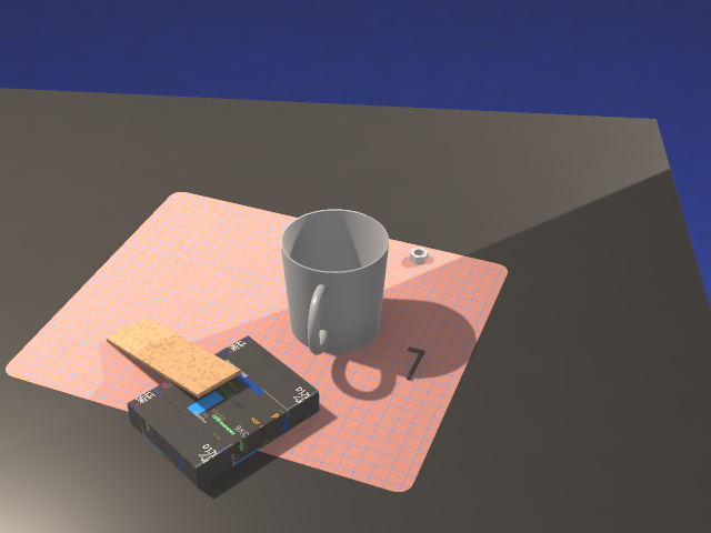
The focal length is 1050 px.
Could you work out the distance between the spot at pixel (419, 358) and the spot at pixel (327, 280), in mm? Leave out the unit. 116
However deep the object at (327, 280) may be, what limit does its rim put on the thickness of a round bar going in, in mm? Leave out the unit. 92
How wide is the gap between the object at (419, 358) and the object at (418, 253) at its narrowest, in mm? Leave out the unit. 127
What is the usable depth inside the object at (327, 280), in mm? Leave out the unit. 88
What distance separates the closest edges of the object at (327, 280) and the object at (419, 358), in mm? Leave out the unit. 34
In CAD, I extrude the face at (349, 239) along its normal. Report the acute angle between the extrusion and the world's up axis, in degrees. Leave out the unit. 86
